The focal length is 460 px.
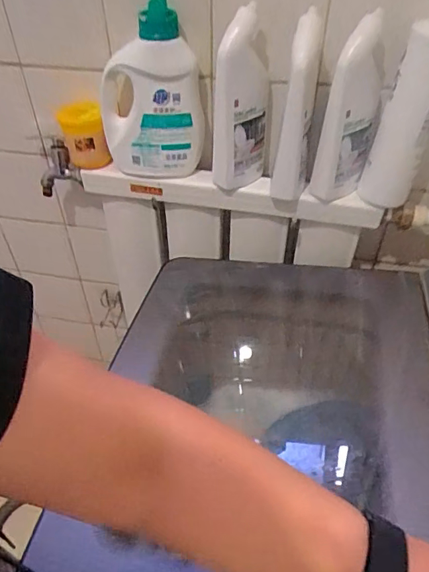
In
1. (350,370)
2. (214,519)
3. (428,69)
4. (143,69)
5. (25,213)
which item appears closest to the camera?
(214,519)

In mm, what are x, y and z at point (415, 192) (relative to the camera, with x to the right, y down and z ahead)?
(325, -151, 758)

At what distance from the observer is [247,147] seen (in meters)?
0.72

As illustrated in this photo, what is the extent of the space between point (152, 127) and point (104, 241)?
34.2 cm

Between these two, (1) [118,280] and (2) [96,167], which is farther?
(1) [118,280]

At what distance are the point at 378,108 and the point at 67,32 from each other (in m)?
0.59

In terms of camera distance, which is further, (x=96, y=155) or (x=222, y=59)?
(x=96, y=155)

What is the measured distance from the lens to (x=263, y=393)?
3.128 ft

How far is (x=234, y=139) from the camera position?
27.68 inches

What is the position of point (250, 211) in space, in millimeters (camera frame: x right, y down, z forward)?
(61, -124, 785)

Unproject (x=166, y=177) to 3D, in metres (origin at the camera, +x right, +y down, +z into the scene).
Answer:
(-0.081, -0.182, 0.782)

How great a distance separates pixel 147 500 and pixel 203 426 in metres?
0.06

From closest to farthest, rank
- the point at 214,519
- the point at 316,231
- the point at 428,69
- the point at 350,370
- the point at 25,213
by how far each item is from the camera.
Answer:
the point at 214,519
the point at 428,69
the point at 316,231
the point at 350,370
the point at 25,213

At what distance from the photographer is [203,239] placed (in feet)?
2.94

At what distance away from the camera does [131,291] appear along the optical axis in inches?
43.65

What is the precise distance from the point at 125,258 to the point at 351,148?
0.55 m

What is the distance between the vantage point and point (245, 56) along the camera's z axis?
0.63m

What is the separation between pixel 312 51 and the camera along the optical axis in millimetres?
621

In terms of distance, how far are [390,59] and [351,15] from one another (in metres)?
0.08

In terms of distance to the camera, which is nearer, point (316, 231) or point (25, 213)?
point (316, 231)

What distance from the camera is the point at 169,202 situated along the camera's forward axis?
810 mm

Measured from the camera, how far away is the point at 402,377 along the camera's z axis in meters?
0.88

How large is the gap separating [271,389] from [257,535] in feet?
2.30
